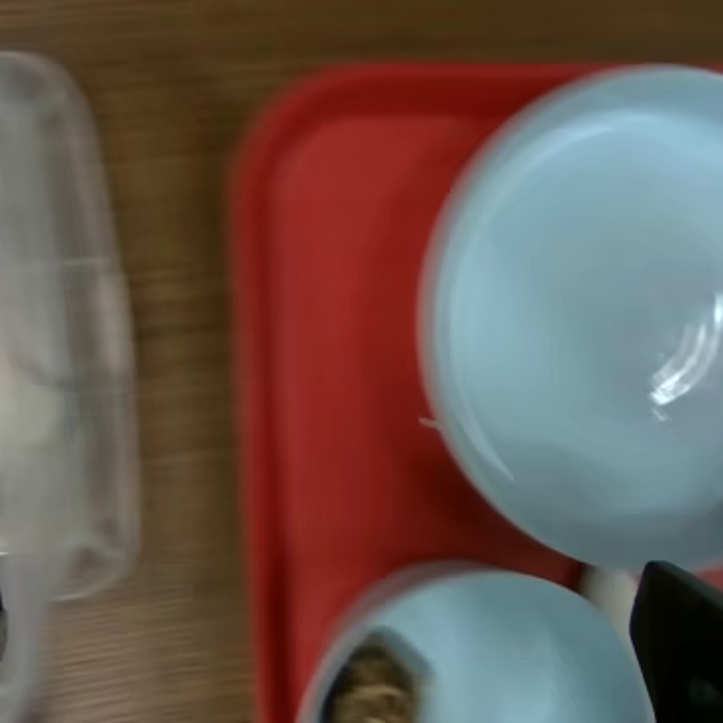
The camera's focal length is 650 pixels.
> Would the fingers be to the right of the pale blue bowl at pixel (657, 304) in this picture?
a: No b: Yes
a: No
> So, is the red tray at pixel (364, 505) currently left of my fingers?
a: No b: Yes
a: No
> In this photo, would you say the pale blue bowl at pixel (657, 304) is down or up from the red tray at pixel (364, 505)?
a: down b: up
b: up
